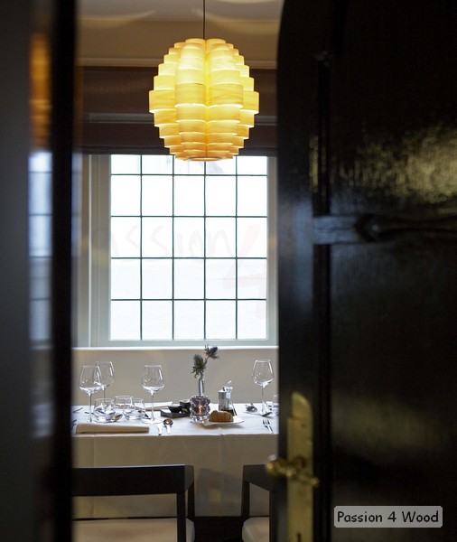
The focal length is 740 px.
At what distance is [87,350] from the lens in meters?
5.36

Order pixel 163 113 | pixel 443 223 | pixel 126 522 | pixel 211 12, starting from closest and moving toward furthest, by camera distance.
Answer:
1. pixel 443 223
2. pixel 126 522
3. pixel 163 113
4. pixel 211 12

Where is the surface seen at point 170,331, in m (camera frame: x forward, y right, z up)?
(5.89, -0.46, -0.48)

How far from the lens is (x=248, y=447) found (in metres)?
3.08

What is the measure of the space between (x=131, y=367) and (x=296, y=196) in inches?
157

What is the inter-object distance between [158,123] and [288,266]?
2.00 metres

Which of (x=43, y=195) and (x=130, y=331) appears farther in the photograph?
(x=130, y=331)

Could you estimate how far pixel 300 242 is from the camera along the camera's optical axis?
1522 mm

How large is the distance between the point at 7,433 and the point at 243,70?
2640 millimetres

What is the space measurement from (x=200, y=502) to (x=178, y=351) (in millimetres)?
2281

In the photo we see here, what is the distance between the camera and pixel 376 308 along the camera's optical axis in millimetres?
1527

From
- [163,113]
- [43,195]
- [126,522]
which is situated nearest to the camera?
[43,195]

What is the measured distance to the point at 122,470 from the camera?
2416 mm

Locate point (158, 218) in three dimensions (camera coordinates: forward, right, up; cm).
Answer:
(584, -55, 41)

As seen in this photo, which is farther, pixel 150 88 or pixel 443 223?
pixel 150 88

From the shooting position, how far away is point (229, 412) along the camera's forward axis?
3.38 meters

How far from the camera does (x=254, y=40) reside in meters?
5.23

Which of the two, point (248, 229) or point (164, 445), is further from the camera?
point (248, 229)

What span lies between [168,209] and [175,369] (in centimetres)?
131

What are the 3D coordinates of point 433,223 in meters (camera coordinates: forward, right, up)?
(1.52, 0.42, 0.10)

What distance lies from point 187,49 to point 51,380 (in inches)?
94.5

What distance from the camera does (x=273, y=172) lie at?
19.1 feet

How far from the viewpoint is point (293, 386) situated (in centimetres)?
152
